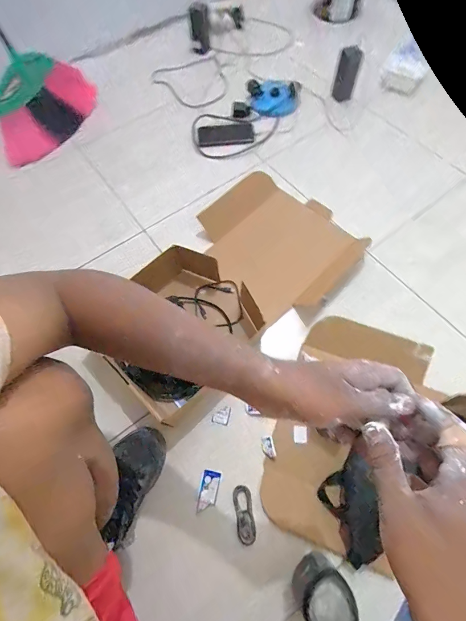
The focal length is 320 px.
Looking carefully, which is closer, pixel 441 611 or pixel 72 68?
pixel 441 611

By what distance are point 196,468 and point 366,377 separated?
482 mm

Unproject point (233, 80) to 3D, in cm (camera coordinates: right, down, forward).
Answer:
(0.3, -82.0, 115.0)

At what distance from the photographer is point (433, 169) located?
0.953 m

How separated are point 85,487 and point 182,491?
403 millimetres

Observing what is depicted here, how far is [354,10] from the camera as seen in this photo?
128.0 cm

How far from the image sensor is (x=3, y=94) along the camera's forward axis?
1029mm

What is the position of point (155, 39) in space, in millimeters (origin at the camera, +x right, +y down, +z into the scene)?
(-289, -1008, 1197)

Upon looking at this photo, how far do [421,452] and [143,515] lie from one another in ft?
1.743

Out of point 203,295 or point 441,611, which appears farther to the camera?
point 203,295

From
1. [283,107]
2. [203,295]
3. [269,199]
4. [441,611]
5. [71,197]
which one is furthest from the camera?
[283,107]

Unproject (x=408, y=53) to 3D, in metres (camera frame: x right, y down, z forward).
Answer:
(0.578, -0.847, 1.064)

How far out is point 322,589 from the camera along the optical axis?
1.505ft

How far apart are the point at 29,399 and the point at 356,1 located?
174.6 cm

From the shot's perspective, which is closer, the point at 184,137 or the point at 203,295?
the point at 203,295

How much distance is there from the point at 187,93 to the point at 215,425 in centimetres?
115.1

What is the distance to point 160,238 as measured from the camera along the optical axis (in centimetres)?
93.9

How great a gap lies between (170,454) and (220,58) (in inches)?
52.89

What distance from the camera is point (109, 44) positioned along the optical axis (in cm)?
117.9

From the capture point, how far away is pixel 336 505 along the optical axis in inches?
23.09

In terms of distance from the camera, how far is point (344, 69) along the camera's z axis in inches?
41.33

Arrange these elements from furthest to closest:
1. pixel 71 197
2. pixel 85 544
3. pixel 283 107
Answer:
pixel 283 107
pixel 71 197
pixel 85 544

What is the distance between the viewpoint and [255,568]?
1.859ft
